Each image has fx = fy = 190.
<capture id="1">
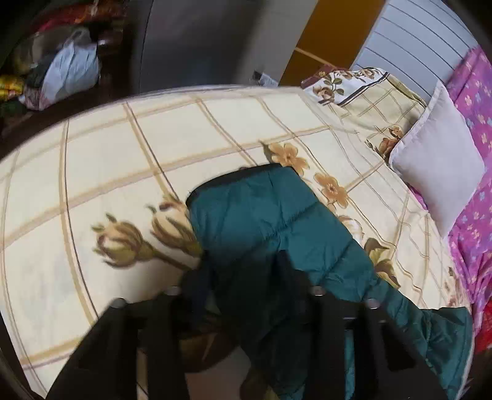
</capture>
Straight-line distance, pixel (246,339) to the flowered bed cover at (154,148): 18.4 cm.
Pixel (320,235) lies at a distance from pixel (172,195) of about 12.3 cm.
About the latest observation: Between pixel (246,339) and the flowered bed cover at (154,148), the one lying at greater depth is the flowered bed cover at (154,148).
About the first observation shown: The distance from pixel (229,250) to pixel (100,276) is 9.1 cm.
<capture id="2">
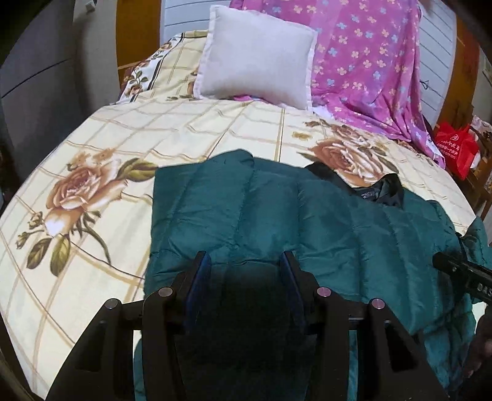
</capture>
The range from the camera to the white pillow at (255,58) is 46.9 cm.
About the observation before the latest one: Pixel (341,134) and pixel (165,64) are 81.9 cm apart.
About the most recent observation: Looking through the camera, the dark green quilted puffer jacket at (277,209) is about 15.3 cm away.
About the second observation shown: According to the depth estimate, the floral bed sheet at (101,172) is 24.9 cm from the camera.
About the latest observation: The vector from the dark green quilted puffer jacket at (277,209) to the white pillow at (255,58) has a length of 57.1 cm.
